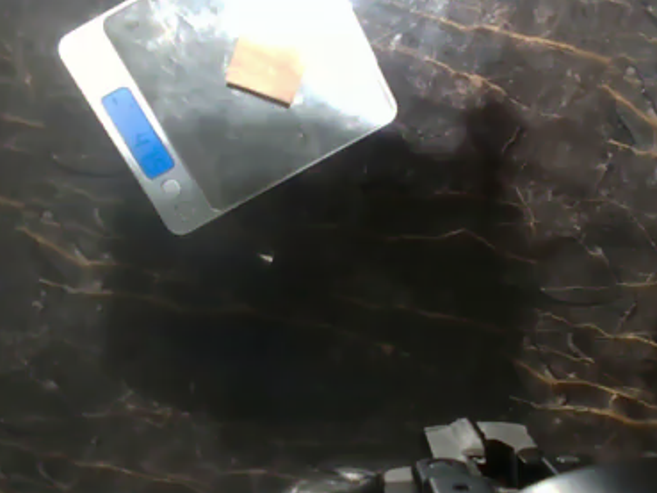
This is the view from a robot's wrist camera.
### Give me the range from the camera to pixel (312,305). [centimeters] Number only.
42.1

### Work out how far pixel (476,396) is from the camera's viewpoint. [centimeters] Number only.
44.0

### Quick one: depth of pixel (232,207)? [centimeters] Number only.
39.9

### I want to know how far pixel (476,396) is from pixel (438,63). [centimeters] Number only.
18.0

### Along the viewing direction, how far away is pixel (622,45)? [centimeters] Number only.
39.5

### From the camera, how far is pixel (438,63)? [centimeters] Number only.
39.3

